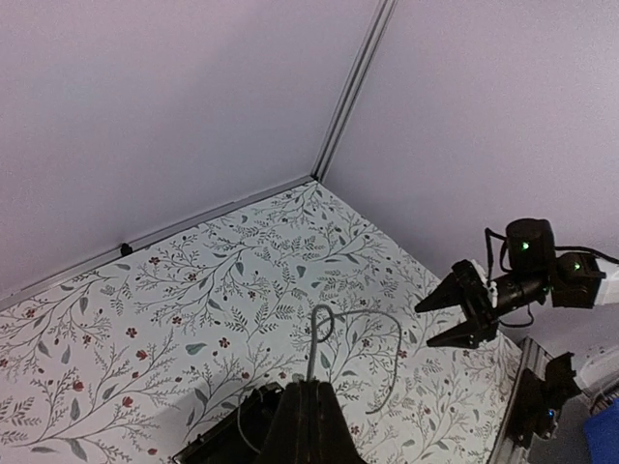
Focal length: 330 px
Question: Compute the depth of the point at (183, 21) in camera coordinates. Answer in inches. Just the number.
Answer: 14.4

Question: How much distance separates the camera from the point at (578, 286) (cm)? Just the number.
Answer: 33.8

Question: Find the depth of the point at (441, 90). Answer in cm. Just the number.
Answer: 65.0

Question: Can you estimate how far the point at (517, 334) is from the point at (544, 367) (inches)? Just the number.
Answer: 4.6

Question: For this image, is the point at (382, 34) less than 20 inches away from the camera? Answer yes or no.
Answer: No.

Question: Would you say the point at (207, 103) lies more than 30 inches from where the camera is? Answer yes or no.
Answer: No.

